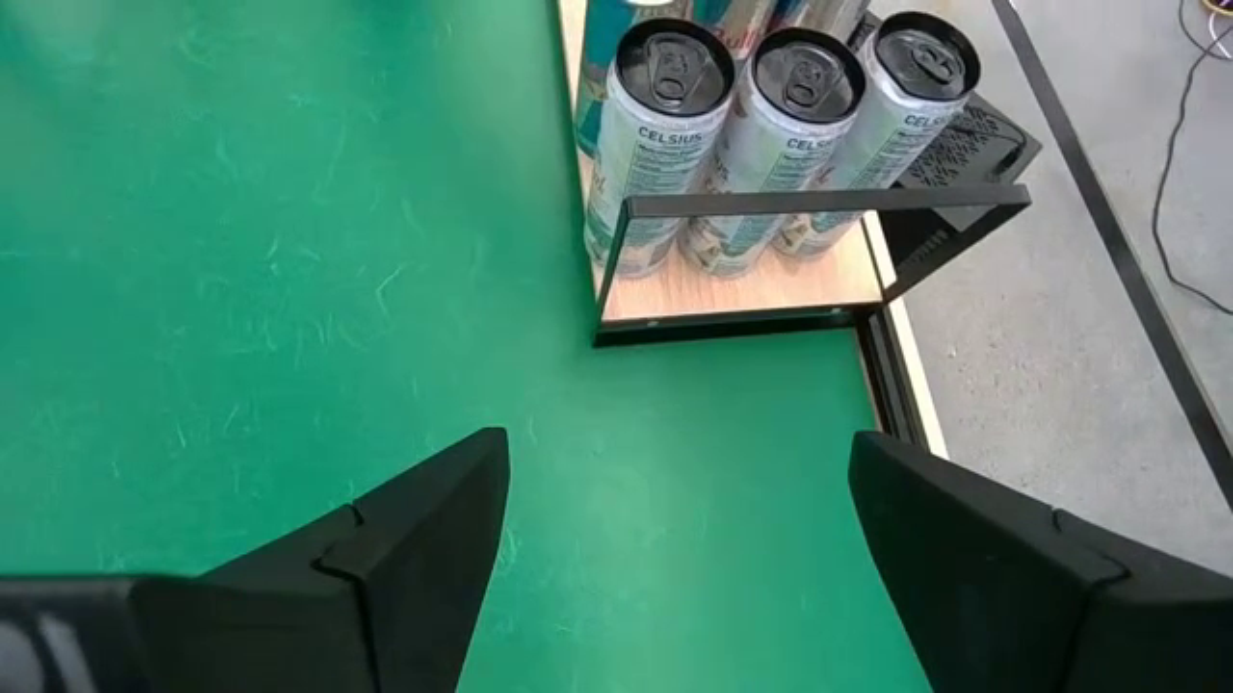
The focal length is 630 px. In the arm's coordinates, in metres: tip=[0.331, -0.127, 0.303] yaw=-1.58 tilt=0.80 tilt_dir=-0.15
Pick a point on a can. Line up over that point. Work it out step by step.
Can: at (802, 77)
Going straight down, the gripper lands at: (566, 583)
Error right in the image ≈ 0.083 m
Error up in the image ≈ 0.202 m
Image right, in the arm's axes = (cos(yaw), sin(yaw)) = (cos(-1.58), sin(-1.58)) = (-0.009, -1.000)
Image up, in the arm's axes = (-sin(yaw), cos(yaw)) = (1.000, -0.009)
Move = error right × image right + error up × image up = 0.083 × (-0.009, -1.000) + 0.202 × (1.000, -0.009) = (0.201, -0.085) m
New position = tip + move = (0.331, -0.127) + (0.201, -0.085) = (0.532, -0.212) m
Length of the move = √(0.201² + (-0.085)²) = 0.218 m
Lined up already (within 0.02 m)? 0.218 ≥ 0.02, so no
